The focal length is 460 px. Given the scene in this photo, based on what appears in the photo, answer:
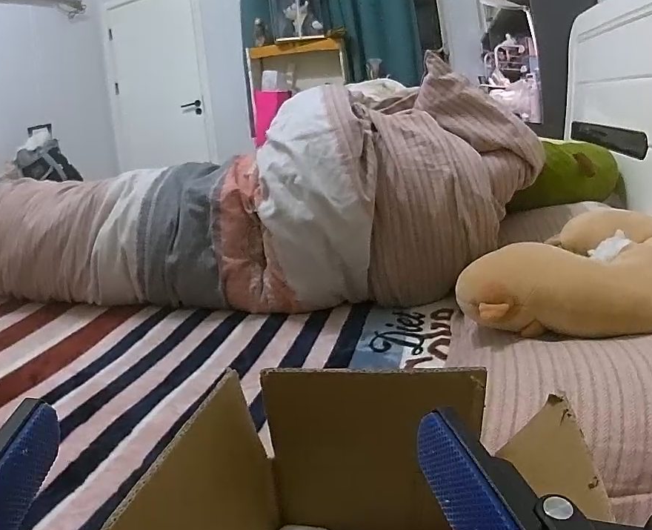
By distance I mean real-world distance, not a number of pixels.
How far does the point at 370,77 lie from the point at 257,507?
2845mm

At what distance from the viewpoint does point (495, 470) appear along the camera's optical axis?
0.291 ft

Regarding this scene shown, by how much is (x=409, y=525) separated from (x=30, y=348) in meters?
0.660

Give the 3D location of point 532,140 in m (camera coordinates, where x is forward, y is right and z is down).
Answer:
(0.671, 0.343, -0.199)

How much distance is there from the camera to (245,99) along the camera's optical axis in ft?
10.119

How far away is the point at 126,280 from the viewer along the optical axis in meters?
0.745

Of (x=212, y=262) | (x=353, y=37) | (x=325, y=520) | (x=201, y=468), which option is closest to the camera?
(x=201, y=468)

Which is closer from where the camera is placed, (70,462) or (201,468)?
(201,468)

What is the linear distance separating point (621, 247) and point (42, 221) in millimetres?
939

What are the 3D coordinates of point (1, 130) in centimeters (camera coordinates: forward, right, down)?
(227.2, -201.9, -90.3)

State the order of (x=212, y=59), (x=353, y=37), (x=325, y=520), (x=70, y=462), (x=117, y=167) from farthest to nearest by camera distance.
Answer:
(x=117, y=167) → (x=212, y=59) → (x=353, y=37) → (x=70, y=462) → (x=325, y=520)

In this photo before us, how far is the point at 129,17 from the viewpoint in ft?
9.861

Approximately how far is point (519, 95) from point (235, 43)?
7.404ft

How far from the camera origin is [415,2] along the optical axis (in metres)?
2.658

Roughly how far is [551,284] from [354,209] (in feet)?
0.967

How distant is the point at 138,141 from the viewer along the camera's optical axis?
334.4cm

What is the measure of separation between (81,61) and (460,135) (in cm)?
335.0

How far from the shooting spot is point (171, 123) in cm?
325.2

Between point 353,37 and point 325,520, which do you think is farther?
point 353,37

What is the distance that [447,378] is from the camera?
0.234m

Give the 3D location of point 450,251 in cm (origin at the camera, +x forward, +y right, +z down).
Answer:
(66.7, 18.8, -2.0)

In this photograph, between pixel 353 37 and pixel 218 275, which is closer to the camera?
pixel 218 275

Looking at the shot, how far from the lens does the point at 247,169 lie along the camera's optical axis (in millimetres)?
750
